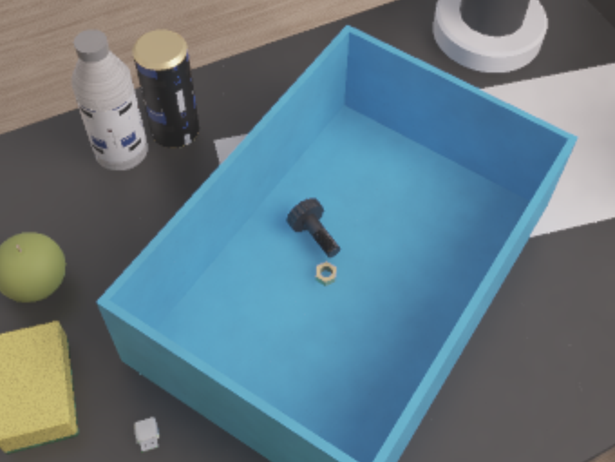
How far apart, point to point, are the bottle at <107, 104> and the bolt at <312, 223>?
9.0 inches
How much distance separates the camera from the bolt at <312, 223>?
32.9 inches
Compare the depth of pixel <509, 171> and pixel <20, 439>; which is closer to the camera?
pixel <20, 439>
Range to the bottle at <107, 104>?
31.9 inches
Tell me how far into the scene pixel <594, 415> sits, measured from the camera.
30.2 inches
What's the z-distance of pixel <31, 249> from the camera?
30.9 inches
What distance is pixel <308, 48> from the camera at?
39.4 inches
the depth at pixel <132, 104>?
33.1 inches
